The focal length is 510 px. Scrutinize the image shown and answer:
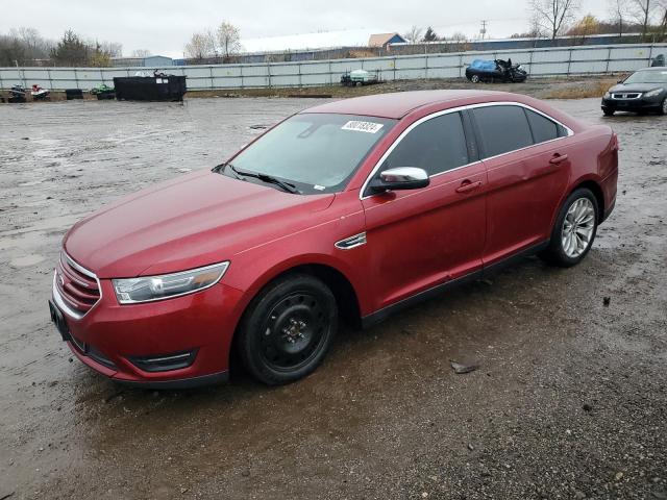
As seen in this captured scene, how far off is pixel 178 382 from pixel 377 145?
2022 mm

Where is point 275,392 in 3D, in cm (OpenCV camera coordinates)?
(-37, 90, 326)

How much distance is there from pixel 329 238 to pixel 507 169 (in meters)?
1.77

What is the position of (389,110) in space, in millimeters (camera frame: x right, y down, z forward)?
(424, -1058, 3910)

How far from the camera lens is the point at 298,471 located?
103 inches

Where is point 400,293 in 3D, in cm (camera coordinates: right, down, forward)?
(48, 31, 365)

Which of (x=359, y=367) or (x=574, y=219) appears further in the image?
(x=574, y=219)

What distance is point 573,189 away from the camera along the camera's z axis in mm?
4711

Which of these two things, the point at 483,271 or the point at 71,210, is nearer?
the point at 483,271

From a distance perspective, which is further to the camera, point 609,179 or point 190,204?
point 609,179

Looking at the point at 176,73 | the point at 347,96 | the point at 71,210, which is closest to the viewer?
the point at 71,210

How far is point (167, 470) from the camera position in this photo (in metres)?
2.65

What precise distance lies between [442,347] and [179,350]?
1.87 meters

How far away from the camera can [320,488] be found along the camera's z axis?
8.21 feet

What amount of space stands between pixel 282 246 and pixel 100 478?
153 centimetres

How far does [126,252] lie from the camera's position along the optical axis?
9.58 ft

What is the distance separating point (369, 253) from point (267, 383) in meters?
1.06

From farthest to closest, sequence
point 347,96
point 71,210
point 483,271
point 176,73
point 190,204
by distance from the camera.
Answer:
point 176,73 > point 347,96 > point 71,210 > point 483,271 > point 190,204

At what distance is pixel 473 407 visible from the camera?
305 cm

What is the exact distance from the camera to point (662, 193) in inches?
295

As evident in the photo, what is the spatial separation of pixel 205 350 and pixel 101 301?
625 mm

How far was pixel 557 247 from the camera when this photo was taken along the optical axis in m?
4.75

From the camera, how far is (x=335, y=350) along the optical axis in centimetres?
374
